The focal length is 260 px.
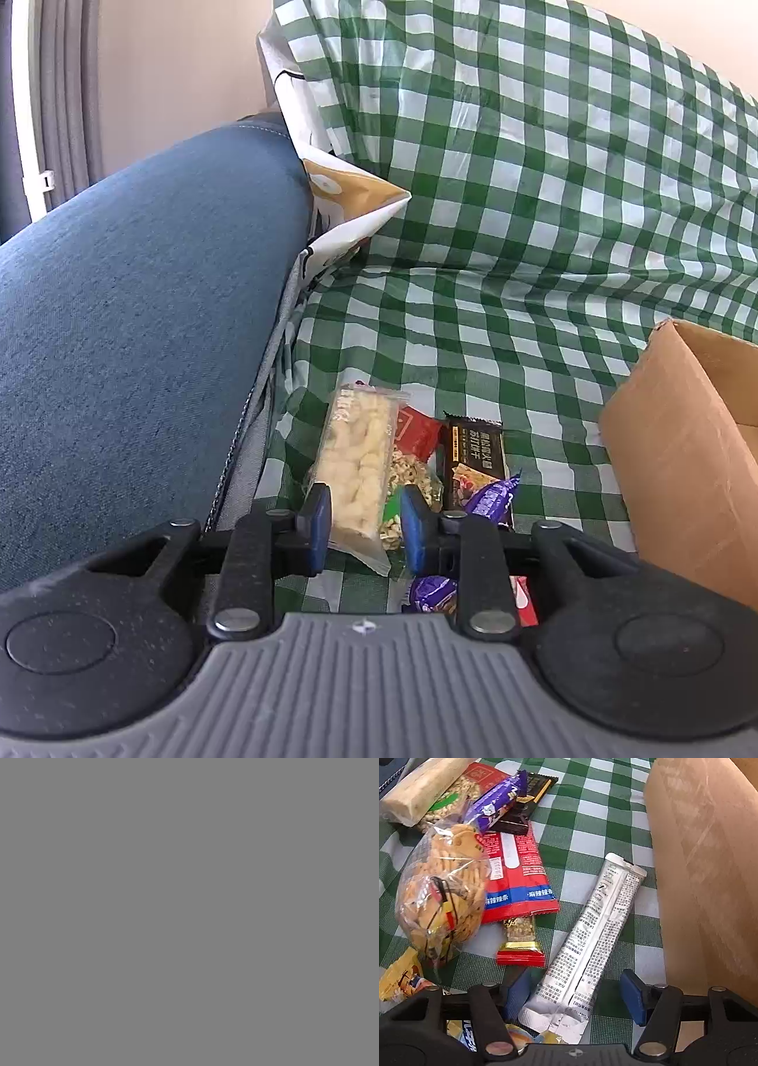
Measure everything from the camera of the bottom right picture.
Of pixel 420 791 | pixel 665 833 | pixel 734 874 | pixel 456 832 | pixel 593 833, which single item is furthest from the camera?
pixel 593 833

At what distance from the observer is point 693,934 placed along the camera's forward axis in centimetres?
15.1

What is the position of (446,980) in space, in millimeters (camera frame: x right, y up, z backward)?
(-81, -44, -154)

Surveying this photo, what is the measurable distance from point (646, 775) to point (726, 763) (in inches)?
9.80

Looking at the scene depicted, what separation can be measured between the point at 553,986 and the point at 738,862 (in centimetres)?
13.1

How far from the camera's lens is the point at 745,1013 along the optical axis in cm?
6.7

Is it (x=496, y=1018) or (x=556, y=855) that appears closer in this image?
(x=496, y=1018)

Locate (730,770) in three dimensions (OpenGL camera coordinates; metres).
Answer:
(0.093, 0.083, -0.113)

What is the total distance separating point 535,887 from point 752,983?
0.149m

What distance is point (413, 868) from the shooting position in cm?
12.5

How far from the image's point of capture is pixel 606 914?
0.639 ft

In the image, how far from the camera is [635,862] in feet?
0.790

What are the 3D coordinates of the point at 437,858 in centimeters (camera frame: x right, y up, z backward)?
(-7.3, 2.9, -13.0)

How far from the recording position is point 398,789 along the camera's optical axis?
174 mm

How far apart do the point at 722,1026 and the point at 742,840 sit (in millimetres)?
94

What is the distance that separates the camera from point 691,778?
16.9 centimetres

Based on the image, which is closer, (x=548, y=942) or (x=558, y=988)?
(x=558, y=988)

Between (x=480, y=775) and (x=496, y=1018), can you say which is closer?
(x=496, y=1018)

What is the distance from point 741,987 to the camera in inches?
3.76

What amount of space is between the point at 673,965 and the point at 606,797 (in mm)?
218

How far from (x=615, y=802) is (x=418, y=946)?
0.868 ft

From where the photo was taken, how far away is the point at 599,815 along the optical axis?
272 millimetres

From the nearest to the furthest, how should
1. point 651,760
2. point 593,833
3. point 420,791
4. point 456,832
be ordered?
point 456,832
point 420,791
point 593,833
point 651,760
